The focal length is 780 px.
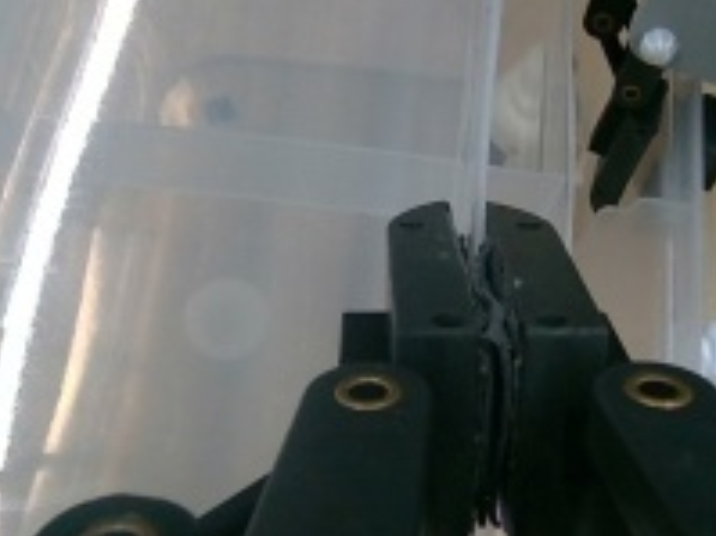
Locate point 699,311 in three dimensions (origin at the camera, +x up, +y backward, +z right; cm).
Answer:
(-1.0, -18.2, 8.2)

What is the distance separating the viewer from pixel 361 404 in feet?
0.251

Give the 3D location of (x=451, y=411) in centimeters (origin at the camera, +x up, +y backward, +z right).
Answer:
(-1.6, -8.4, 1.0)

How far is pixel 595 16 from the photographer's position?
0.190m

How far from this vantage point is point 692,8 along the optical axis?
4.70 inches

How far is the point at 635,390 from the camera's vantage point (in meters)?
0.076

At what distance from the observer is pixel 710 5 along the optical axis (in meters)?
0.118

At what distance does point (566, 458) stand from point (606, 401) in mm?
14

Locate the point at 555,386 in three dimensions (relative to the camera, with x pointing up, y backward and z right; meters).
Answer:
(-0.013, -0.084, 0.022)

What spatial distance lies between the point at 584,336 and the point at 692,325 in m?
0.113

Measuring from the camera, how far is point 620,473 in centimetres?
6.9

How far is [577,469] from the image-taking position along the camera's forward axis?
0.083 metres

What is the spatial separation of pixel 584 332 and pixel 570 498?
0.019 metres

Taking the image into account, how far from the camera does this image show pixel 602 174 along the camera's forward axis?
0.737ft

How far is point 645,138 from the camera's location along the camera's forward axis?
21.0 centimetres
